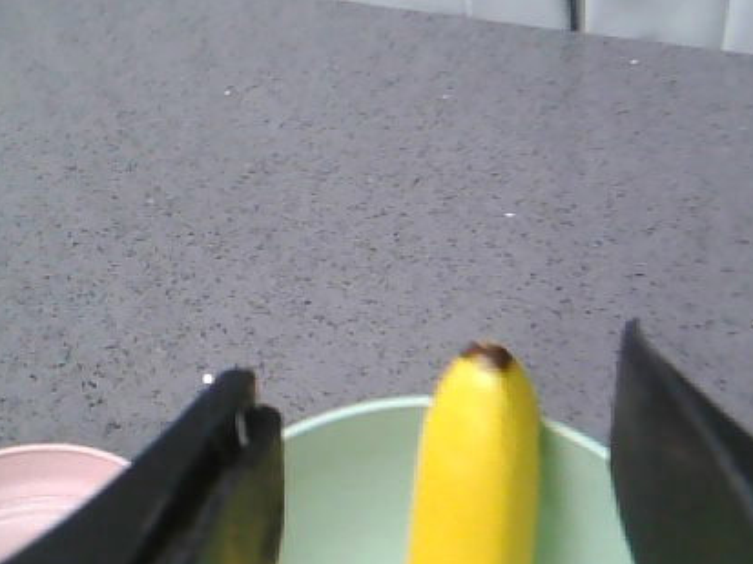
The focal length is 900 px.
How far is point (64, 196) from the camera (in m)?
0.596
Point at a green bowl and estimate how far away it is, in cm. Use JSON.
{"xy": [349, 459], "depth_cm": 31.8}
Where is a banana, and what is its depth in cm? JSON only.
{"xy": [474, 499], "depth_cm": 19.5}
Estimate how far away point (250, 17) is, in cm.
74.5
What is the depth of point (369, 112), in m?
0.621
